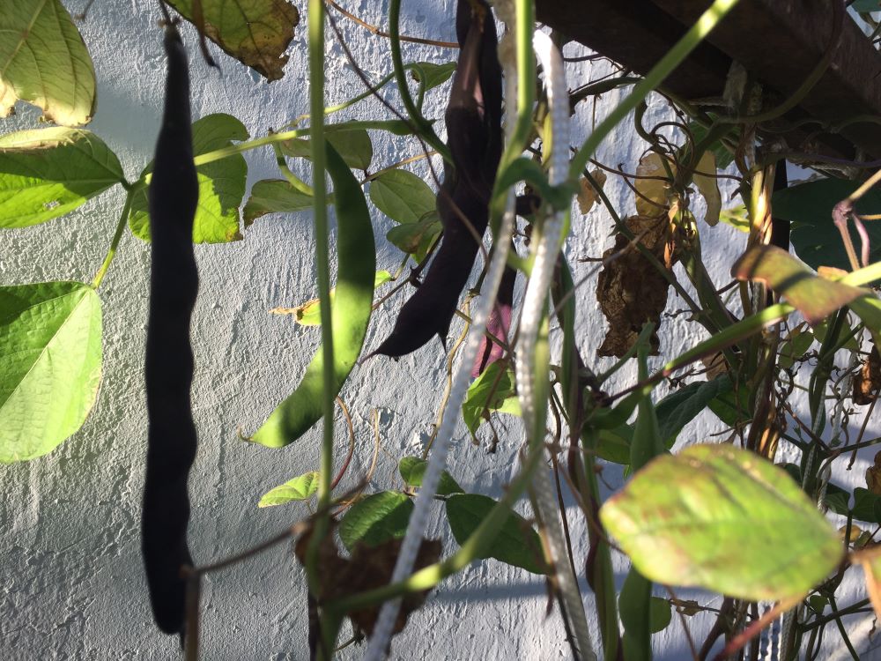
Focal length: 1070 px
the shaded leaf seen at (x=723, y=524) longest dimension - 5.5 cm
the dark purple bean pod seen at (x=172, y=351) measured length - 16.5 cm
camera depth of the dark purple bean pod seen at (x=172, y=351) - 29.1 cm
